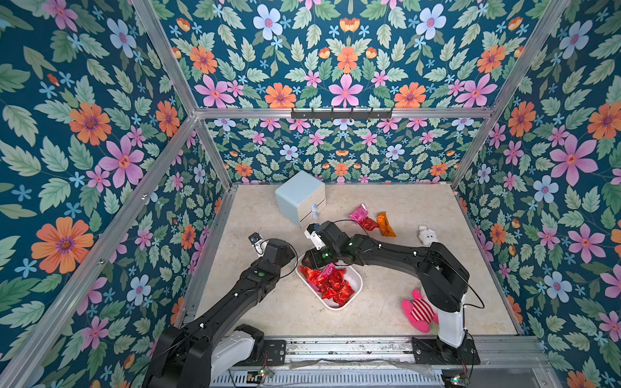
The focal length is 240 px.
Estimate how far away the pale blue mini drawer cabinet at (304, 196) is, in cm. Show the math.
Actual span ≈ 20.2 cm
Endpoints: (287, 213), (320, 180)
Span in the image = √((320 - 287)² + (213 - 180)²) = 47 px
Distance = focal length × actual span / span in the image = 240 × 20.2 / 47 = 103.1 cm
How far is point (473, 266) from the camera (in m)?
0.941
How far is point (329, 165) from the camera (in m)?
1.185
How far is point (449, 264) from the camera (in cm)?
51.4
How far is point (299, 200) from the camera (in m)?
0.953
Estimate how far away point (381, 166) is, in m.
1.182
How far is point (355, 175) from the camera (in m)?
1.232
